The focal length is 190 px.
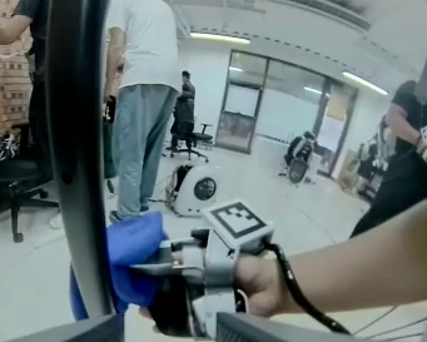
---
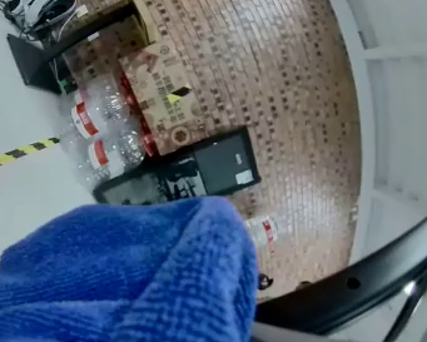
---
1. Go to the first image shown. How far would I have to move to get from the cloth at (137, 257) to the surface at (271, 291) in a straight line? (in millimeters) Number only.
136
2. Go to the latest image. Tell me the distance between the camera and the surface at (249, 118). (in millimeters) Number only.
1518
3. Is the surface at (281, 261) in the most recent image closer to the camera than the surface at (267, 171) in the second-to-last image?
yep
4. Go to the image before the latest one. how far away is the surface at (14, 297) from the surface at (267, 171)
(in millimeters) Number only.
3924
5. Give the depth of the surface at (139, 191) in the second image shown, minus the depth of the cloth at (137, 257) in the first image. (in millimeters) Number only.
856
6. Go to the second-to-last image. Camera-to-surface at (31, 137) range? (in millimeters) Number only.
946
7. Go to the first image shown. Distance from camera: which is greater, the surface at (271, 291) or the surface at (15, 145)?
surface at (15, 145)
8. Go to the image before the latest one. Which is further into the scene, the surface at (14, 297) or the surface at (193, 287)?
surface at (14, 297)
